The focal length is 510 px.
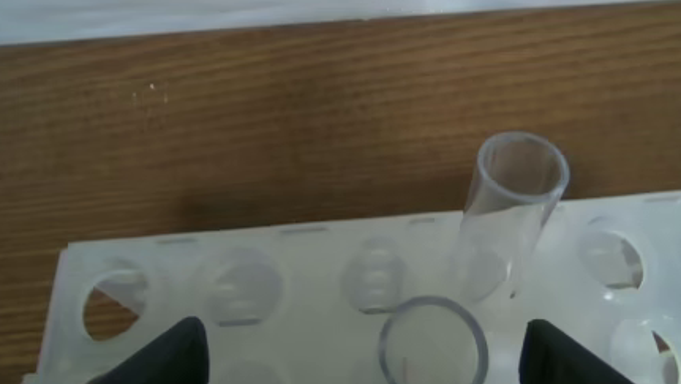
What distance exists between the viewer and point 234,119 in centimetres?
25.6

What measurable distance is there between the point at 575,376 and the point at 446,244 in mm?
54

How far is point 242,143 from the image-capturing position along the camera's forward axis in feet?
0.819

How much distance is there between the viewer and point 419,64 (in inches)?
10.50

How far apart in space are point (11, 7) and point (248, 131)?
5.68 inches

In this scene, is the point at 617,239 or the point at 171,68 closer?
the point at 617,239

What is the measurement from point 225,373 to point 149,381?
3.6 centimetres

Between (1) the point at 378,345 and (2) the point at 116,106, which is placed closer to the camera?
(1) the point at 378,345

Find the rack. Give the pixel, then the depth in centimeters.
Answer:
(310, 337), 11.6 centimeters

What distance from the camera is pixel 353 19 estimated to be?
282mm

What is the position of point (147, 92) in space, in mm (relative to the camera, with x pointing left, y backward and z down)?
(99, -266, -52)

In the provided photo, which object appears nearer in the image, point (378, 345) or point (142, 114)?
point (378, 345)

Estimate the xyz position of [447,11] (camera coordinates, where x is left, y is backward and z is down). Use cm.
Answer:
(-6.1, -28.1, -10.2)

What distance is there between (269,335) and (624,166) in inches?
7.76

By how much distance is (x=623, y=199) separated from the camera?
0.425ft

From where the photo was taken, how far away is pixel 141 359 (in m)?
0.082

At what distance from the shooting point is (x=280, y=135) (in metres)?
0.250

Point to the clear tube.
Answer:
(517, 195)

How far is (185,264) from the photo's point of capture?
0.126 m
